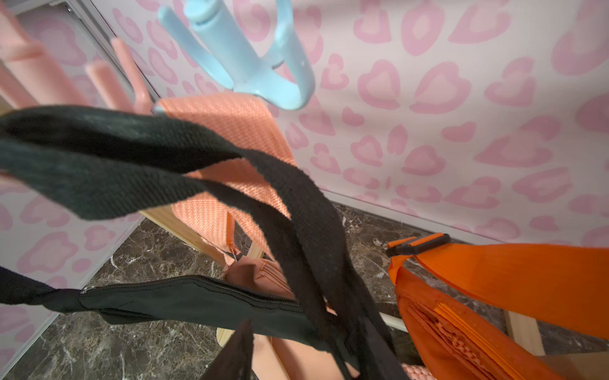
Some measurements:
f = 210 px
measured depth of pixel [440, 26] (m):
0.22
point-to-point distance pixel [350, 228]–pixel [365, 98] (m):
0.23
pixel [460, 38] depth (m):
0.22
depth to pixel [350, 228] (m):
0.43
